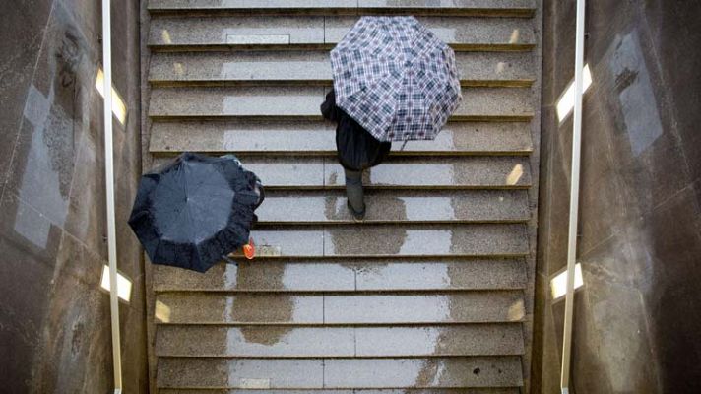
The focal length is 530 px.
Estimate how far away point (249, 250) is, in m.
6.297
